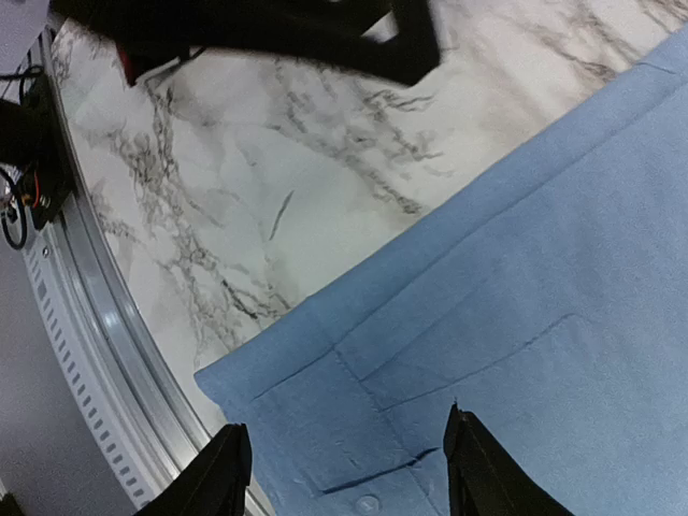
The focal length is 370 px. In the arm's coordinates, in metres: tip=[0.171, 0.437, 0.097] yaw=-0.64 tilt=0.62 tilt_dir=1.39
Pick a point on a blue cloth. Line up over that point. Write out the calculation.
Blue cloth: pixel (529, 305)
Where the gripper would land: (387, 378)
Offset right in the picture ≈ 0.067 m
Offset up in the picture ≈ 0.032 m
Picture right, in the arm's axes = (cos(yaw), sin(yaw)) = (cos(-0.64), sin(-0.64)) = (0.802, -0.597)
Picture up, in the arm's axes = (-sin(yaw), cos(yaw)) = (0.597, 0.802)
Move = offset right × picture right + offset up × picture up = 0.067 × (0.802, -0.597) + 0.032 × (0.597, 0.802) = (0.073, -0.014) m
New position = tip + move = (0.171, 0.437) + (0.073, -0.014) = (0.244, 0.423) m
Distance to move = √(0.073² + (-0.014)²) = 0.074 m
Lined up to begin with (within 0.02 m)? 0.074 ≥ 0.02, so no
